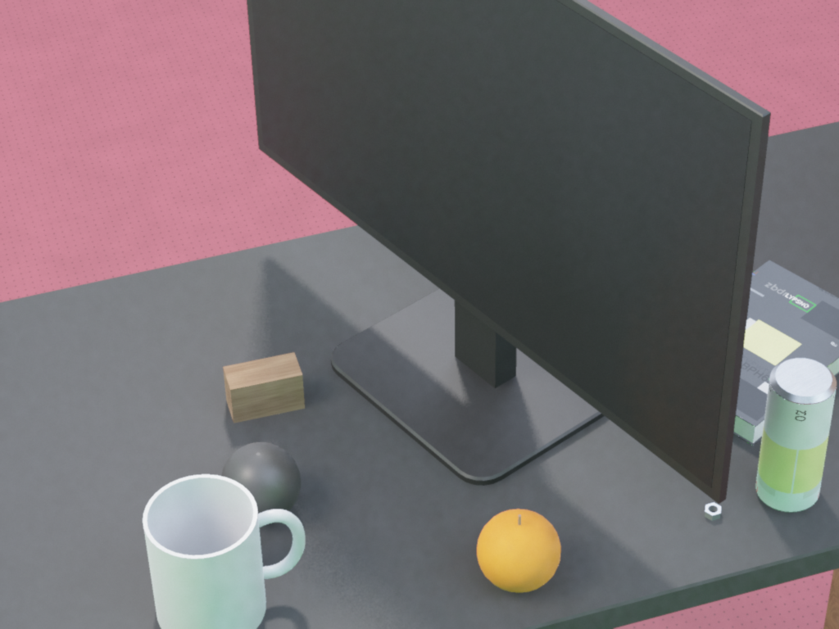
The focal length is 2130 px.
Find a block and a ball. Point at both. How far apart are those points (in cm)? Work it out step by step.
Block: pixel (264, 387), depth ≈ 185.3 cm
Ball: pixel (265, 475), depth ≈ 173.8 cm
Difference in the image plane ≈ 6.8 cm
Depth difference = 185.3 - 173.8 = 11.5 cm
Straight-line distance = √(difference in the image plane² + depth difference²) = √(6.8² + 11.5²) = 13.4 cm
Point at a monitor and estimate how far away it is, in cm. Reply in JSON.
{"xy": [528, 219], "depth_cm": 170.0}
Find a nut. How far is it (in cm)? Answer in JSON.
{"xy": [713, 508], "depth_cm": 178.1}
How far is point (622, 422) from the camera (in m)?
1.724
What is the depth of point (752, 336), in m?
1.910
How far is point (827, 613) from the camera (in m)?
2.759
